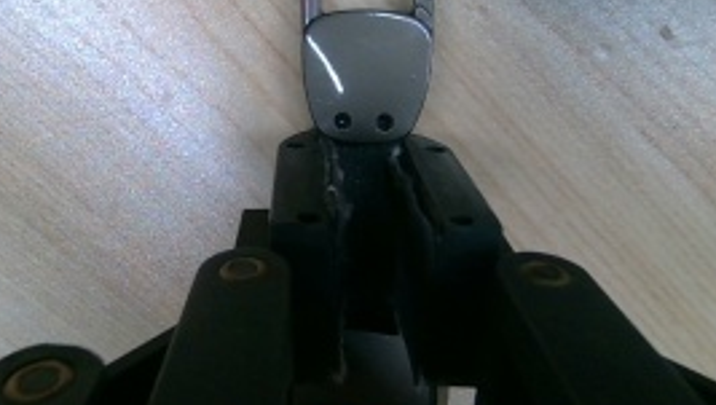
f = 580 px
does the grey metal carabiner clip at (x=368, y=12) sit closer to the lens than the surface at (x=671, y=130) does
yep
